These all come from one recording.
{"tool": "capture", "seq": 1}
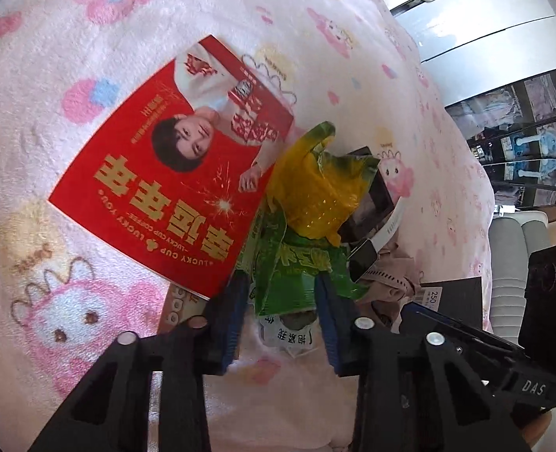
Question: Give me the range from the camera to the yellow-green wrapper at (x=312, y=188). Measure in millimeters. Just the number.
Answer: 140

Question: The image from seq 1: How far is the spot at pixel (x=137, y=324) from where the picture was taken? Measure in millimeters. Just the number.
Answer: 88

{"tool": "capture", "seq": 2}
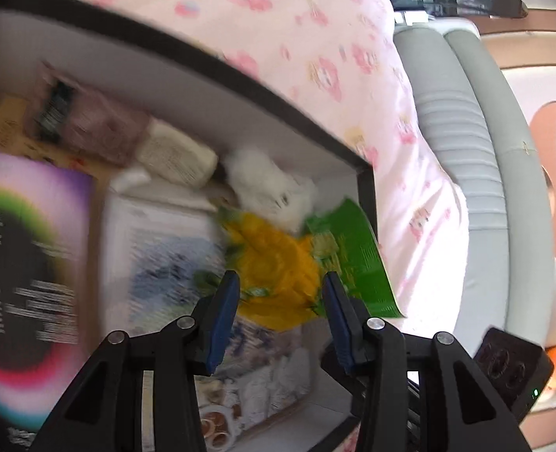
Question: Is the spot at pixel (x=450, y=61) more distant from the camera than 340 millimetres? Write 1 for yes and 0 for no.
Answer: 1

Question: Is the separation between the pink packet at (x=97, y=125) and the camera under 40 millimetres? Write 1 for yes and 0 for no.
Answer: 0

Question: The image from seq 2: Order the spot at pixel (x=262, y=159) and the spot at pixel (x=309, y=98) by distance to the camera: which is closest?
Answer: spot at pixel (x=262, y=159)

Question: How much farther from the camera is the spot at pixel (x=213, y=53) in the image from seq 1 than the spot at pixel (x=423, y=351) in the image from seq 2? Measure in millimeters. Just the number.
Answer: 56

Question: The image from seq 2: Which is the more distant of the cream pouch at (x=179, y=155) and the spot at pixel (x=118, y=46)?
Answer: cream pouch at (x=179, y=155)

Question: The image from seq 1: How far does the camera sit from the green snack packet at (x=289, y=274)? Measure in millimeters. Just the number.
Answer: 149

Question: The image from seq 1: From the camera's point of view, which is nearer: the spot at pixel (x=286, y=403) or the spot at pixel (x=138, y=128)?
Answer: spot at pixel (x=138, y=128)

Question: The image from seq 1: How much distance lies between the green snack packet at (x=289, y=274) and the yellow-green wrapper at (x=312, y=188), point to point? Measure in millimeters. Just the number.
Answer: 55

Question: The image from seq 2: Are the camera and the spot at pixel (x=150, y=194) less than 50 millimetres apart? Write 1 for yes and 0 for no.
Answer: 0

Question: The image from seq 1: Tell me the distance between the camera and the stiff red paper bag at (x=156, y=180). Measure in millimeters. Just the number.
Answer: 93

